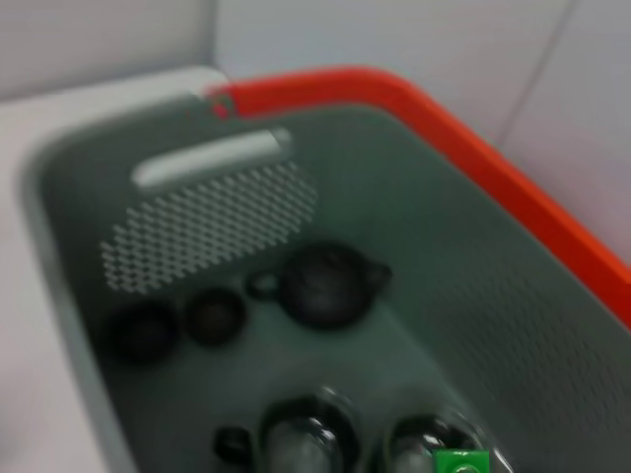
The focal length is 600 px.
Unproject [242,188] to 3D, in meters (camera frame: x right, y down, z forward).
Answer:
(-0.055, -0.036, 0.415)

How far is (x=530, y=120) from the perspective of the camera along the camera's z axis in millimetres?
422

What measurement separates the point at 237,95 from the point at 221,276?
0.540 feet

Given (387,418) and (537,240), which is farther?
(387,418)

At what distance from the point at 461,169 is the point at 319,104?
0.351 feet

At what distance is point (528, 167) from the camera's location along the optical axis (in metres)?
0.436

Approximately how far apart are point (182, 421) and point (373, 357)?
0.154 metres

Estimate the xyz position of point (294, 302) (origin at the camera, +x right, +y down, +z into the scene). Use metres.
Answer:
(-0.021, 0.049, 0.470)

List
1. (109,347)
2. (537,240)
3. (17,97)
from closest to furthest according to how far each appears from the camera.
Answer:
(537,240)
(109,347)
(17,97)

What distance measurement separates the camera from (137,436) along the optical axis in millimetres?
408

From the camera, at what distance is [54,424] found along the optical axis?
1.322ft

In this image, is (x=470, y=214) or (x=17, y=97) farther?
(x=17, y=97)

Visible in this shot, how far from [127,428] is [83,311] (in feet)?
0.278

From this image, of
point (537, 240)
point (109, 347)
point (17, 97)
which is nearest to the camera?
point (537, 240)

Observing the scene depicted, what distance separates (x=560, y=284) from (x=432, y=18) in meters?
0.231

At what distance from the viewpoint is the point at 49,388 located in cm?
41.8

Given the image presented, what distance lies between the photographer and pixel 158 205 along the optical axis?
0.385 meters

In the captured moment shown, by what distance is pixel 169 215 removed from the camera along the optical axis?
393 millimetres

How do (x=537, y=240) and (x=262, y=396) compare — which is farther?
(x=262, y=396)

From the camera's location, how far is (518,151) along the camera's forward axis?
0.438 meters

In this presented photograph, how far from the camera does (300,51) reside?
1.978ft

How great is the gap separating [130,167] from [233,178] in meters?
0.078

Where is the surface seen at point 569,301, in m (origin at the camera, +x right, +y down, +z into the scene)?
(0.149, 0.037, 0.361)
